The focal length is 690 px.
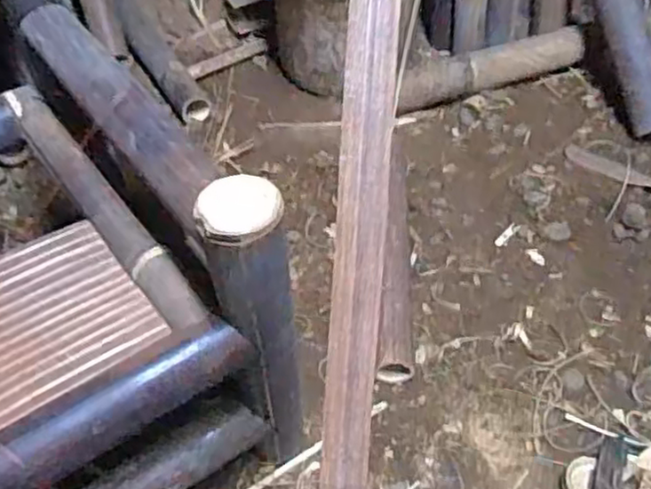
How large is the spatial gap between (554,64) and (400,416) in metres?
0.828

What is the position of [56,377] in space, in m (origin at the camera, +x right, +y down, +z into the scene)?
(-0.255, 0.128, 0.666)

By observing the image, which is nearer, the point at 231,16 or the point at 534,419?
the point at 534,419

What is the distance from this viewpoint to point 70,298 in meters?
0.735

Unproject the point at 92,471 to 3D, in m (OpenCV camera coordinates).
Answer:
(-0.250, 0.246, 0.745)

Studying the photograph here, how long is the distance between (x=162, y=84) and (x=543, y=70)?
30.05 inches

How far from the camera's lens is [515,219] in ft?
3.947

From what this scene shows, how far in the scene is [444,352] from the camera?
103.5 centimetres

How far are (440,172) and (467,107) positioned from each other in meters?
0.181

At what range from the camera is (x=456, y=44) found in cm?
144.2

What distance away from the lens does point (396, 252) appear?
3.625 ft

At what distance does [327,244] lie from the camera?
1.200 meters

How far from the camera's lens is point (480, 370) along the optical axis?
39.73 inches

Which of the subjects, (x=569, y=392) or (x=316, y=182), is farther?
(x=316, y=182)

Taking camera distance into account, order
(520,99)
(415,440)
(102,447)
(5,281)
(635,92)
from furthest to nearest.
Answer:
(520,99) > (635,92) > (415,440) > (5,281) > (102,447)

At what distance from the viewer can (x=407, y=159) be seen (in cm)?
130.2

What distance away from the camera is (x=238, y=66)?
1.474 m

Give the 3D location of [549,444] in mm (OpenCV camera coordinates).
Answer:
(305, 271, 911)

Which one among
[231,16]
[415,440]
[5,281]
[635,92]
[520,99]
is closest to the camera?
[5,281]

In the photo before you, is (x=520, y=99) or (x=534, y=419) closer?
(x=534, y=419)

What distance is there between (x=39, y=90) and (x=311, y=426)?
55.6 centimetres

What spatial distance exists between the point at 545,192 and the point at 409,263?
30.9 cm

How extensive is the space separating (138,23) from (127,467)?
1044mm
